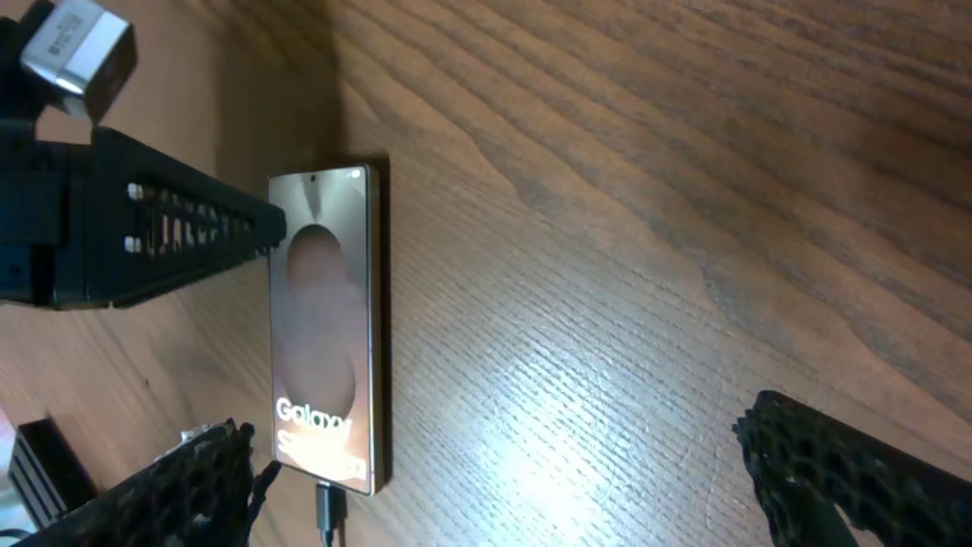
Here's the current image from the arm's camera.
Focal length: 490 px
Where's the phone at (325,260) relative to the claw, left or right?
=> left
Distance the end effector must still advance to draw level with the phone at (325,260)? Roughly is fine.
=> 0.15 metres
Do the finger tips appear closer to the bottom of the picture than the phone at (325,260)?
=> yes
